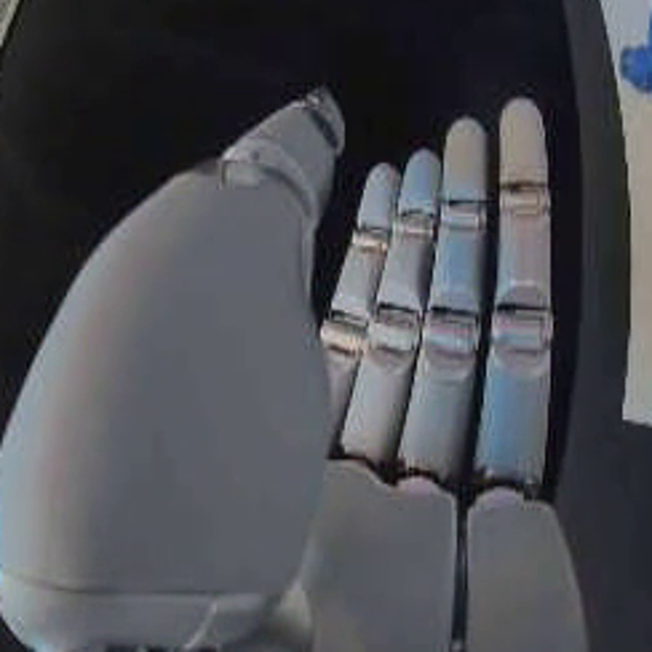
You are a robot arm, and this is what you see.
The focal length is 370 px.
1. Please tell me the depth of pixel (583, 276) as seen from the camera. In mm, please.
245 millimeters
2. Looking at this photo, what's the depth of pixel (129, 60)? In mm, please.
587 millimeters
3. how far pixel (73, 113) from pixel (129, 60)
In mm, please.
171 millimeters
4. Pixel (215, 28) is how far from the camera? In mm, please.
549 millimeters
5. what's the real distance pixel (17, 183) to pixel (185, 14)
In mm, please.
531 millimeters
